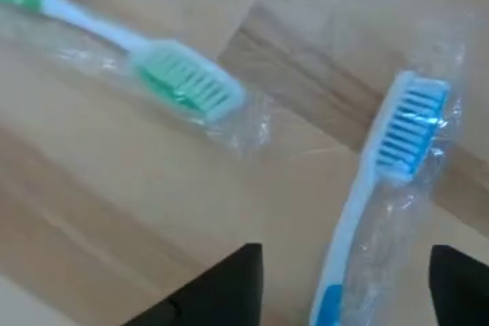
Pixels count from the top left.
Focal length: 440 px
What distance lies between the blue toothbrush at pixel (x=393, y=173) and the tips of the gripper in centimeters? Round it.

3

